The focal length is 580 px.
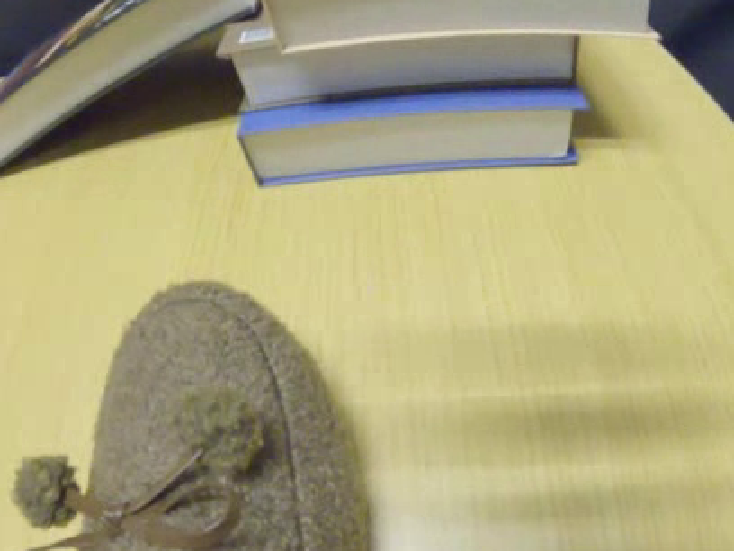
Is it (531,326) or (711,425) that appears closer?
(711,425)

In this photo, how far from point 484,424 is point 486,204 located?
12.6 cm

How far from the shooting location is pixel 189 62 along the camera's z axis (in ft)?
1.399

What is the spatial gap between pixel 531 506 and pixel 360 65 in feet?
0.733

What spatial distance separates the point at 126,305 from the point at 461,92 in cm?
19.5

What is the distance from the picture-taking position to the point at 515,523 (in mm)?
158

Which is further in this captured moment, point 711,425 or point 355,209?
point 355,209

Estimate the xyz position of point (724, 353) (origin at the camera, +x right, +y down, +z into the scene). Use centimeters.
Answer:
(13.8, 2.8, 19.2)

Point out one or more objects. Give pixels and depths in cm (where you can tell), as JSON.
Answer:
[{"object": "wooden table", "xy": [626, 431], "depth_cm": 17.6}, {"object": "brown fuzzy slipper", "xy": [213, 467]}]

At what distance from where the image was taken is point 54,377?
0.228 meters

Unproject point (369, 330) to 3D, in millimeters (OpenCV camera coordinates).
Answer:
(1, 24, 223)

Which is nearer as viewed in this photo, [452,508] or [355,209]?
[452,508]

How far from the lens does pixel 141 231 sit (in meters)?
0.290

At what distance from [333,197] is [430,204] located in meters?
0.048

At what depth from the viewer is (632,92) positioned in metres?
0.324

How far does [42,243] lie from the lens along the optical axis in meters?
0.301

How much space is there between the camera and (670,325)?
0.673 ft

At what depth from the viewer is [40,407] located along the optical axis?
8.54 inches
